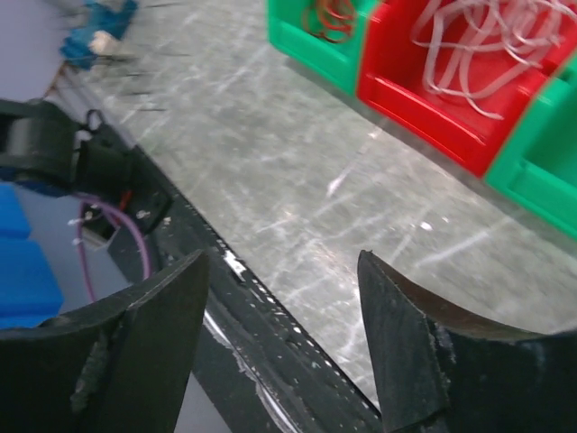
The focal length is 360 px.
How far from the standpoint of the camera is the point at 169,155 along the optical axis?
1.428 ft

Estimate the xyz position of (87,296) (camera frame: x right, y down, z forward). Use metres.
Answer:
(-0.269, 0.106, 0.456)

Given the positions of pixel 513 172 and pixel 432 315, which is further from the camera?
pixel 513 172

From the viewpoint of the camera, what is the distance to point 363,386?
0.279 m

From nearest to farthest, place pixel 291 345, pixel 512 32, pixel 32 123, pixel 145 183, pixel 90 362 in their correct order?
pixel 90 362
pixel 512 32
pixel 291 345
pixel 32 123
pixel 145 183

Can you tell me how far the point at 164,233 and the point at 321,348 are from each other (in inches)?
8.93

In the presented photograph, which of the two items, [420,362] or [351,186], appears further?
[351,186]

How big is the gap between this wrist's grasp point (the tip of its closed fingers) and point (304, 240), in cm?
17.8

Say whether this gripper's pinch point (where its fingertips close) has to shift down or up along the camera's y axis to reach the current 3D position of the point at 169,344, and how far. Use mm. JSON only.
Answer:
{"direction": "down", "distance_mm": 20}

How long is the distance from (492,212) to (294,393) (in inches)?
8.58

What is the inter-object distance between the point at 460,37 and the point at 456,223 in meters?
0.147

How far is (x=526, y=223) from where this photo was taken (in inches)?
9.68

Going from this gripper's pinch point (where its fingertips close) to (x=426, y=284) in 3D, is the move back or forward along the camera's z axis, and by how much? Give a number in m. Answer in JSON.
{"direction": "forward", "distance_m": 0.121}

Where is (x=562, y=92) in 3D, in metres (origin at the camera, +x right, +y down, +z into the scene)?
(0.137, -0.063, 0.181)

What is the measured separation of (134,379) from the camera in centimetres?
8.3

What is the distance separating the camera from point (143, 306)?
0.288 ft

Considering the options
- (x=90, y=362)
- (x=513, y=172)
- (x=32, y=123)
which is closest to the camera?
(x=90, y=362)

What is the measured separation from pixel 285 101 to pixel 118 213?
0.783ft

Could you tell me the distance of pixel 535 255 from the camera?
9.47 inches

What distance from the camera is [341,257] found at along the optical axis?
0.307m

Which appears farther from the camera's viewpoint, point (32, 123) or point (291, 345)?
point (32, 123)

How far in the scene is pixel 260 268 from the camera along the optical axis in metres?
0.345

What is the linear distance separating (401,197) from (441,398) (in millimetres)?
239

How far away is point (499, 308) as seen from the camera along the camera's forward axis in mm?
245

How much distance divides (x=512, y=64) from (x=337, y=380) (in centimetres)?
27.9

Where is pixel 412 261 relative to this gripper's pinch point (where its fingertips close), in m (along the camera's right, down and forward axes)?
(0.097, 0.018, 0.129)

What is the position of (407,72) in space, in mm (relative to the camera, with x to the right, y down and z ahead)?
(94, -119, 296)
